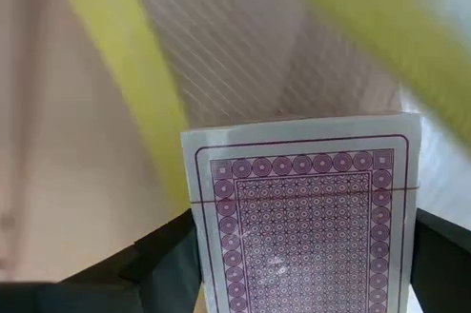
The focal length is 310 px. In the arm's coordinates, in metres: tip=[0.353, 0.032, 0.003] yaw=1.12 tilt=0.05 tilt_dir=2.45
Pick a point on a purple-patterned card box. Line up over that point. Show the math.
Purple-patterned card box: pixel (302, 244)
Spot straight below the gripper: (304, 219)
Error right in the picture: about -0.003 m
Error up in the picture: about 0.004 m
Picture right, in the arm's axes = (cos(yaw), sin(yaw)) = (cos(1.12), sin(1.12)) = (0.436, 0.900)
Picture up, in the arm's axes = (-sin(yaw), cos(yaw)) = (-0.900, 0.436)
Move = error right * picture right + error up * picture up = -0.003 * (0.436, 0.900) + 0.004 * (-0.900, 0.436) = (-0.005, -0.001) m
Goal = tip + move = (0.353, 0.032) + (-0.005, -0.001) = (0.348, 0.031) m
Length of the move = sqrt((-0.005)^2 + (-0.001)^2) = 0.005 m
Already lined up (within 0.02 m)? 0.005 < 0.02, so yes
